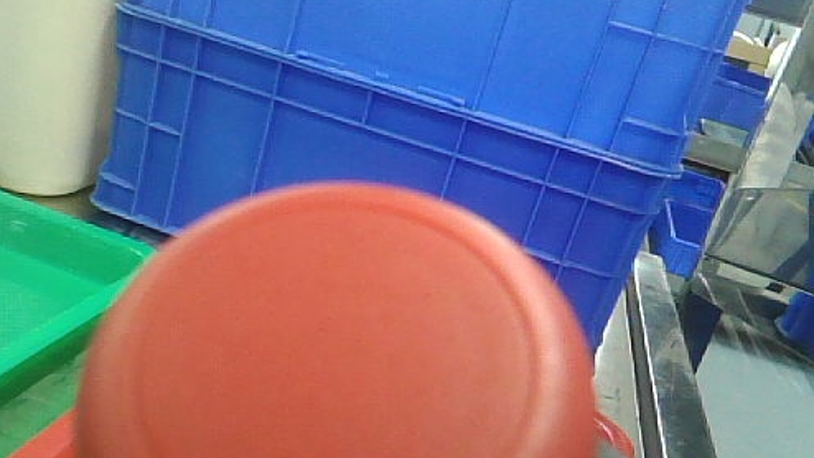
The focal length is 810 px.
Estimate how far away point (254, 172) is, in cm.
59.4
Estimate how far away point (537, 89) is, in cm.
52.7
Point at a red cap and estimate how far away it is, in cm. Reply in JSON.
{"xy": [333, 414], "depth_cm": 6.9}
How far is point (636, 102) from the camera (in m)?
0.51
